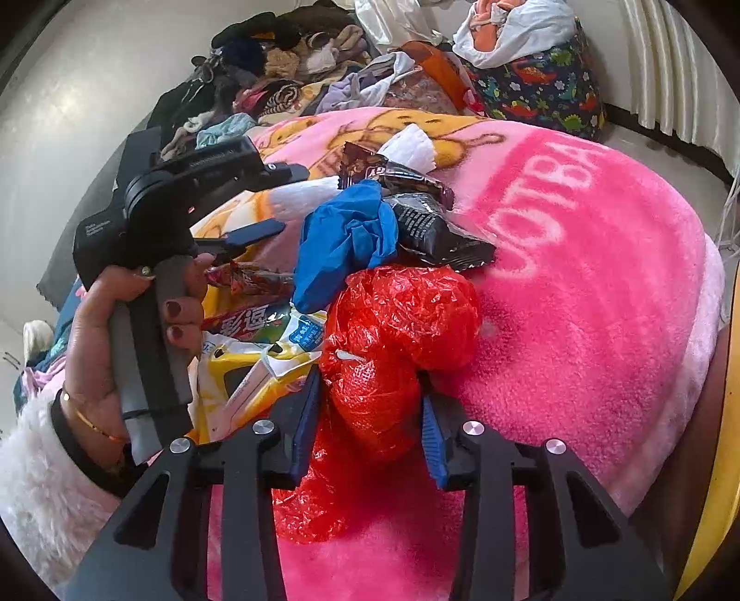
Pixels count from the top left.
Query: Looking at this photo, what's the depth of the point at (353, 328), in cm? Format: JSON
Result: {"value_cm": 10.3}
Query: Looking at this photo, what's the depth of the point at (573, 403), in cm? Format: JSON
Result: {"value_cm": 8.9}
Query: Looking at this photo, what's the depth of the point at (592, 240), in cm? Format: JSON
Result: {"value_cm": 11.5}
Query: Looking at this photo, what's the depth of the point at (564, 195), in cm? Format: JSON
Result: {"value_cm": 13.6}
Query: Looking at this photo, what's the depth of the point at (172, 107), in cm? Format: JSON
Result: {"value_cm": 105.8}
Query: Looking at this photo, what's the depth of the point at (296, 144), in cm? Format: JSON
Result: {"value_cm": 39.9}
